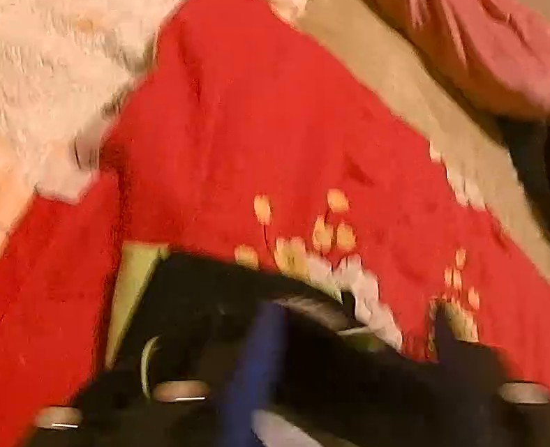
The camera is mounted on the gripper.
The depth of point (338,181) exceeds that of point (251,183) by 6 cm.
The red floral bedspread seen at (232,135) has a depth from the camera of 28 cm.
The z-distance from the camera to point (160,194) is 22 cm.
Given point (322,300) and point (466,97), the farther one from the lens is point (466,97).
